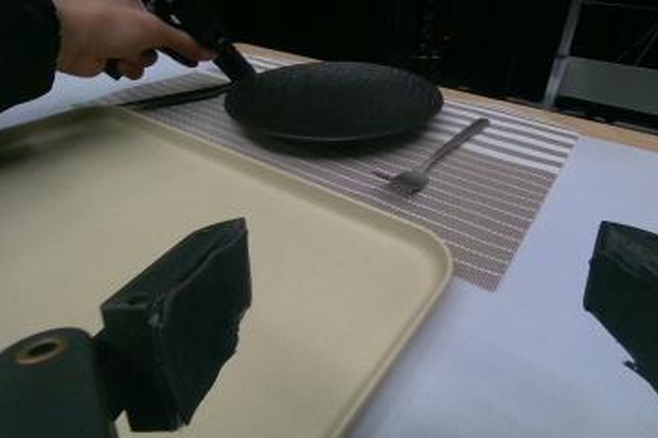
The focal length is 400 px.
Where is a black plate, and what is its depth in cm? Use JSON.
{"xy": [322, 103], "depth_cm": 40.4}
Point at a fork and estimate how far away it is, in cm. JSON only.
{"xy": [408, 181], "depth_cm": 30.1}
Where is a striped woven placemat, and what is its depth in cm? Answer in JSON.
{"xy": [476, 205], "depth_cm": 28.2}
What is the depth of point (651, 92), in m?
1.40
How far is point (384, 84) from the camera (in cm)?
43.2
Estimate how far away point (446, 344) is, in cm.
19.0
